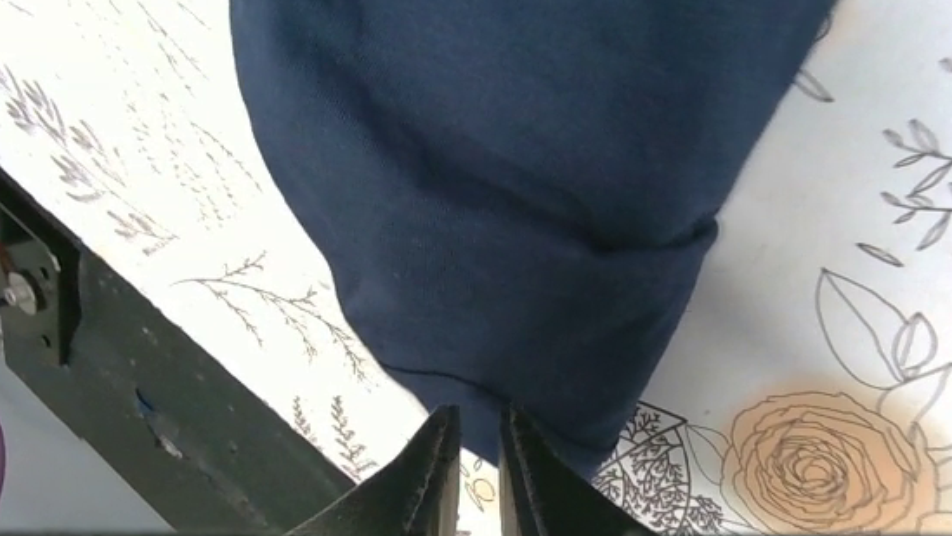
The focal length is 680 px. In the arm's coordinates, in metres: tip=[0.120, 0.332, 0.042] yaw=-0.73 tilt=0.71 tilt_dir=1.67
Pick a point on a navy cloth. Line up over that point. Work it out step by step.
Navy cloth: pixel (512, 108)
Spot straight below the gripper: (527, 381)
Offset right in the image: about -0.005 m
Offset up in the image: about 0.064 m
Image right, in the arm's axes = (cos(yaw), sin(yaw)) = (cos(-0.73), sin(-0.73)) = (0.745, -0.667)
Image up, in the arm's axes = (-sin(yaw), cos(yaw)) = (0.667, 0.745)
Move = offset right * image right + offset up * image up = -0.005 * (0.745, -0.667) + 0.064 * (0.667, 0.745) = (0.039, 0.051) m
Goal = tip + move = (0.120, 0.332) + (0.039, 0.051) = (0.159, 0.383) m
Length of the move = sqrt(0.039^2 + 0.051^2) = 0.064 m
Lined up before moving (within 0.02 m)? 0.064 >= 0.02, so no
